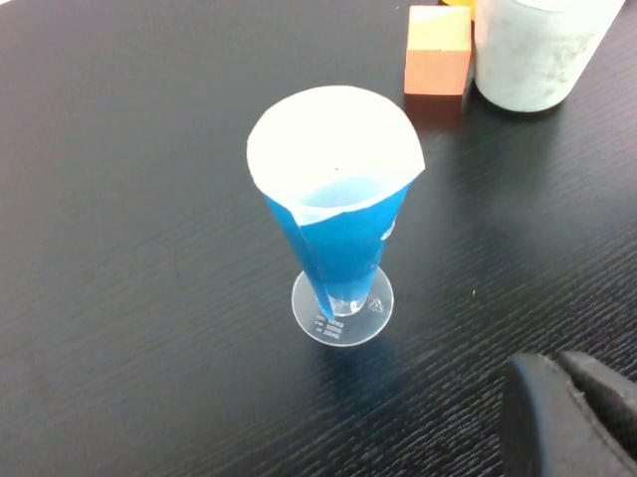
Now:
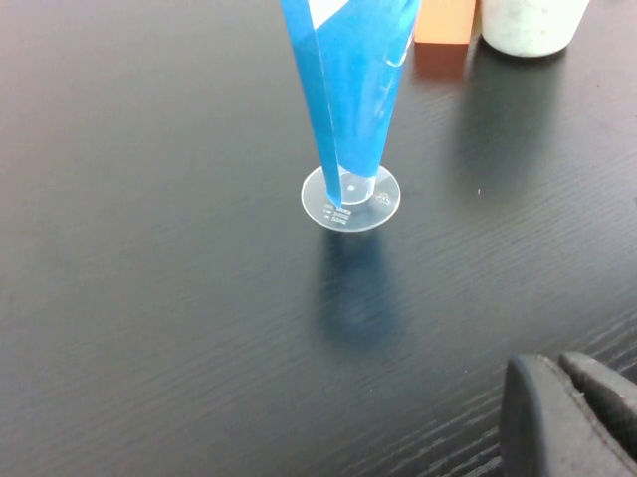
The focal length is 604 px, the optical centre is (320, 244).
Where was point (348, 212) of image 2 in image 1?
[341, 324]
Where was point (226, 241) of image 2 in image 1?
[218, 363]
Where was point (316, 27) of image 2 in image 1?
[300, 225]
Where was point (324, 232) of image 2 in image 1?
[318, 347]
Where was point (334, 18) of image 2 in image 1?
[320, 224]
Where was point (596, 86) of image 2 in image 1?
[597, 152]
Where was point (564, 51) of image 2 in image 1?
[563, 103]
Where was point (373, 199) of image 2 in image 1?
[366, 308]
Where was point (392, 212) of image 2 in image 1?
[385, 321]
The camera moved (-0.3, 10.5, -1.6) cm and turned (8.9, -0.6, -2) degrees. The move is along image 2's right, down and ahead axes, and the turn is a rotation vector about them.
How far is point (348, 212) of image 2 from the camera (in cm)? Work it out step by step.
In image 1: (341, 324)
Lens distortion: small
Without the rotation = (341, 324) rotated by (-8.9, 0.6, 2) degrees = (344, 423)
Parallax in y = 423 - 212 = 211 px
Pixels from centre = 423 - 244 = 179 px
Depth = (focal length × move down - pixels from centre × move ahead) / parallax = (604 × 10.5 - 179 × (-1.6)) / 211 = (6342 - (-286.4)) / 211 = 6628.4 / 211 = 31.4 cm
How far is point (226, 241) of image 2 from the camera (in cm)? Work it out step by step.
In image 1: (218, 363)
Lens distortion: small
Without the rotation = (218, 363) rotated by (-8.9, 0.6, 2) degrees = (214, 460)
Parallax in y = 460 - 241 = 219 px
Pixels from centre = 460 - 244 = 216 px
Depth = (focal length × move down - pixels from centre × move ahead) / parallax = (604 × 10.5 - 216 × (-1.6)) / 219 = (6342 - (-345.6)) / 219 = 6687.6 / 219 = 30.5 cm
